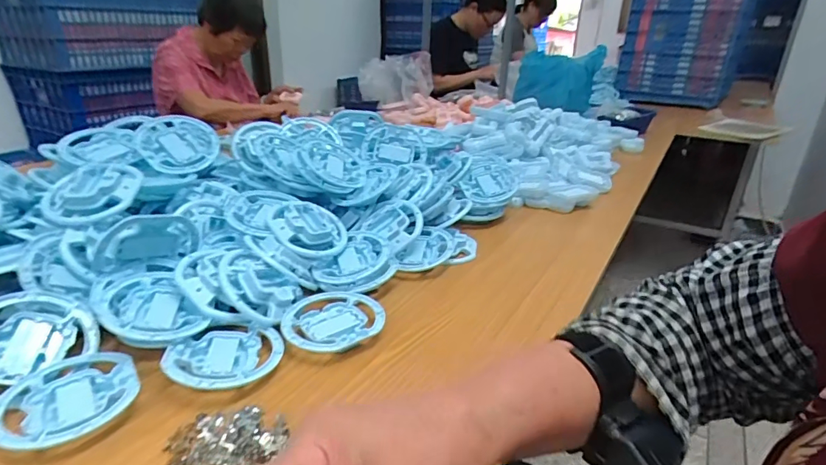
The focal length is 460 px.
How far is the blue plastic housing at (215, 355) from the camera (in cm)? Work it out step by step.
Endpoints: (159, 364), (283, 356)
True size: about 11.4 cm
Size in the image = sqrt((283 - 159)^2 + (364 - 356)^2) = 124 px
Depth = focal length * true size / size in the image = 460 * 11.4 / 124 = 42.3 cm
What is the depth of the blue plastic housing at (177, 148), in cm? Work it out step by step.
Endpoints: (135, 145), (220, 145)
True size: about 11.8 cm
Size in the image = 220 - 135 = 85 px
Depth = focal length * true size / size in the image = 460 * 11.8 / 85 = 63.9 cm
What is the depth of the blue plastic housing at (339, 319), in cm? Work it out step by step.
Endpoints: (280, 322), (385, 322)
True size: about 11.1 cm
Size in the image = 385 - 280 = 105 px
Depth = focal length * true size / size in the image = 460 * 11.1 / 105 = 48.6 cm
